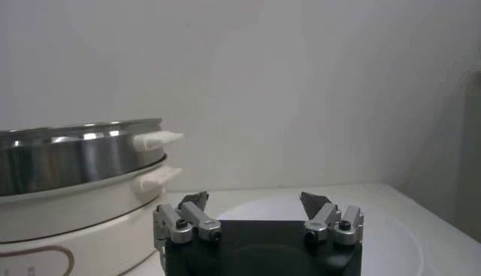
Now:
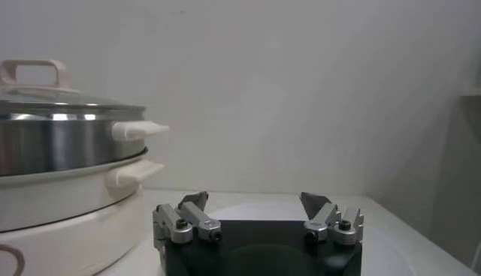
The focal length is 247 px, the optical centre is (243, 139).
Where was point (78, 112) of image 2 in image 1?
[104, 130]
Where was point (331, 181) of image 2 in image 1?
[346, 171]
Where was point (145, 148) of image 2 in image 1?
[164, 155]
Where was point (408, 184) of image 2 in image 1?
[427, 168]
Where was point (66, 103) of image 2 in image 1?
[94, 123]
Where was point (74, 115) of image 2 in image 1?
[100, 133]
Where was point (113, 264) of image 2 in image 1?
[146, 259]
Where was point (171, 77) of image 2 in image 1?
[184, 85]
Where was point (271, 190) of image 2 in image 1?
[288, 184]
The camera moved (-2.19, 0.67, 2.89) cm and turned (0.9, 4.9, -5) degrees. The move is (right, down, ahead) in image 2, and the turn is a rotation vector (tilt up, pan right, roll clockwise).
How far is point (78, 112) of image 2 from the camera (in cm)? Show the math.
Match in image 1: (104, 130)
Lens distortion: small
Corrected for the turn = (104, 130) rotated by (-0.9, -4.9, 5) degrees = (76, 120)
Parallax in y = 120 − 112 = 8 px, too small to triangulate
Estimated depth ≈ 27.5 cm
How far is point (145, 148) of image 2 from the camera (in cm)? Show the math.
Match in image 1: (164, 155)
Lens distortion: small
Corrected for the turn = (164, 155) rotated by (-0.9, -4.9, 5) degrees = (139, 151)
Parallax in x = 139 − 145 = -6 px, too small to triangulate
Estimated depth ≈ 40.0 cm
